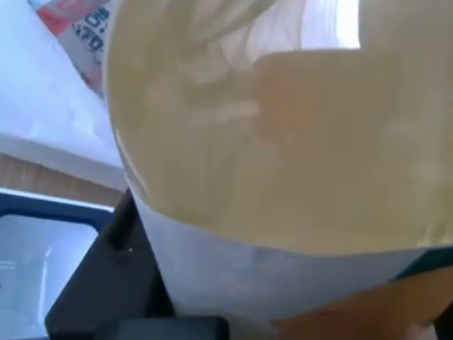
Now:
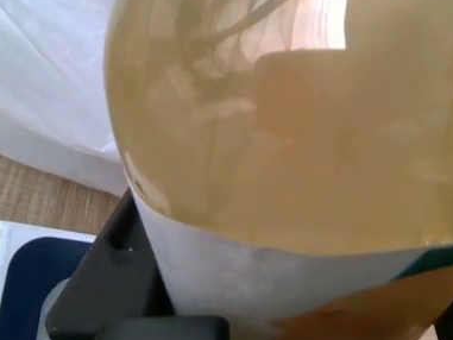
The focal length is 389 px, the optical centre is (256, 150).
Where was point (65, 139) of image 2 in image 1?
[2, 130]
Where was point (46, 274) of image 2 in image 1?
out of view
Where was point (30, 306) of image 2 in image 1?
out of view
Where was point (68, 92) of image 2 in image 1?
[2, 101]
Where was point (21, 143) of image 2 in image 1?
out of view
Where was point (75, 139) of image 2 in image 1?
[9, 130]
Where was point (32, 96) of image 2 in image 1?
out of view
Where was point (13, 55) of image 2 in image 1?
out of view
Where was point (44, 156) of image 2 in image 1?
out of view
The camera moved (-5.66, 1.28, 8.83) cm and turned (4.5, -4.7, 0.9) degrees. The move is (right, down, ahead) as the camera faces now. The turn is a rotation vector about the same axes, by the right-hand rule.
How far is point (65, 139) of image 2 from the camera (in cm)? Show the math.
In image 1: (2, 130)
Lens distortion: small
With the camera's turn undone = (2, 130) rotated by (-4.5, 4.7, -0.9) degrees = (45, 164)
Shift in y = 164 - 139 = 25 px
Pixels from centre = 164 - 150 = 14 px
Depth = (focal length · move down - pixels from centre · move ahead) / shift = (389 · 1.28 - 14 · 8.83) / 25 = (497.92 - 123.62) / 25 = 374.3 / 25 = 15.0 cm
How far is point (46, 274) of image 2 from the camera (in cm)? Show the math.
In image 1: out of view, so can't triangulate
Estimated depth ≈ 11.8 cm
